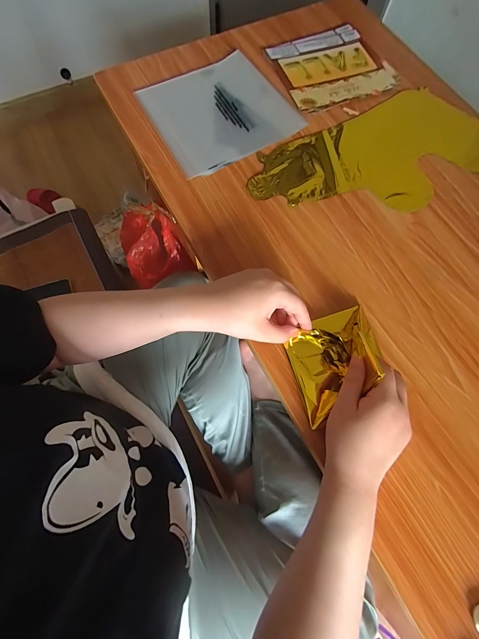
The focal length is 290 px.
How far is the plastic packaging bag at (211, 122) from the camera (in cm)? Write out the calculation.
Opposite edges: (162, 140), (275, 88)
True span ≈ 20.0 cm
Span in the image = √((275 − 162)² + (140 − 88)²) = 124 px
Distance from the camera = focal length × true span / span in the image = 290 × 20.0 / 124 = 46.8 cm
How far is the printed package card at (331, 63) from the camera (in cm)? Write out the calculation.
Opposite edges: (292, 99), (393, 68)
True span ≈ 18.9 cm
Span in the image = √((393 − 292)² + (99 − 68)²) = 106 px
Distance from the camera = focal length × true span / span in the image = 290 × 18.9 / 106 = 51.7 cm
